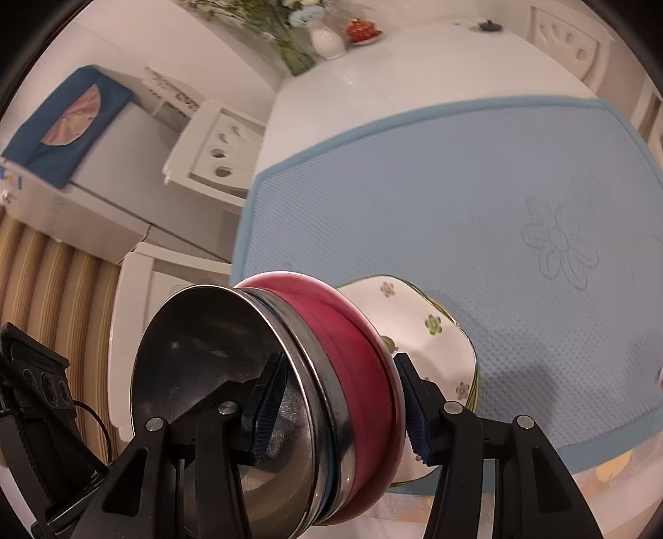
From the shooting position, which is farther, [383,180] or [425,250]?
[383,180]

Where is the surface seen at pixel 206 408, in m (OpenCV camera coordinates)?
(-0.044, 0.040, 0.075)

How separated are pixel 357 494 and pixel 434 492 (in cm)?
16.1

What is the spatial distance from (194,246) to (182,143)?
58.2 centimetres

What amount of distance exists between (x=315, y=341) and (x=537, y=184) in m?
0.303

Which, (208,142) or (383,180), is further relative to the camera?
(208,142)

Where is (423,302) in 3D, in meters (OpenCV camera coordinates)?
(0.073, 0.007, 0.200)

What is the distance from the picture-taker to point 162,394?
4.51 inches

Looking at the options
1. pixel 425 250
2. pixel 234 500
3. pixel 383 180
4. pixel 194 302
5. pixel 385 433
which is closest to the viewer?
pixel 234 500

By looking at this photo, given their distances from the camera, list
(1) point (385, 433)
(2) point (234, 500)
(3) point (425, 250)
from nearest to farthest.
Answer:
(2) point (234, 500) < (1) point (385, 433) < (3) point (425, 250)

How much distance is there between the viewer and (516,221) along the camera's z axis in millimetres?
212

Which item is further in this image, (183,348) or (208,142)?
(208,142)

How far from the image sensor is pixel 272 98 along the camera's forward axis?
62.8cm

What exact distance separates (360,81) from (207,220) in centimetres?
87.1

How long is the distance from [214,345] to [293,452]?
0.073m

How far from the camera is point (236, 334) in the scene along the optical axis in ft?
0.425

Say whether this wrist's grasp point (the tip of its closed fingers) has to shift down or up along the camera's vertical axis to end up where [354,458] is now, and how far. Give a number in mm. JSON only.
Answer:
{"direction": "down", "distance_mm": 22}

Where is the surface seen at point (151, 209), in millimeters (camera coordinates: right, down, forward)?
(-701, -322, 754)

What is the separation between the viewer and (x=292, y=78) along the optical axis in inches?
24.11

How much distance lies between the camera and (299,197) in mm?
373

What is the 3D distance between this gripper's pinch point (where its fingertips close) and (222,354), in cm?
6.5

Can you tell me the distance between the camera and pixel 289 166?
1.357 ft

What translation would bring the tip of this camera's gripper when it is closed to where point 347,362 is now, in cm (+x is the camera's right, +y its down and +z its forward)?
(0.4, -1.1, -3.7)

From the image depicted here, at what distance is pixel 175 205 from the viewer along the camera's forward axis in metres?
0.856

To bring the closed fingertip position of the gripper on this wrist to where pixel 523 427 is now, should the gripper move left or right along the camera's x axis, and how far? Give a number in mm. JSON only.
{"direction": "right", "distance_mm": 60}

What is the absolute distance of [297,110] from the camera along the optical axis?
0.505 m

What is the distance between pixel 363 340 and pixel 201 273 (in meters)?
0.462
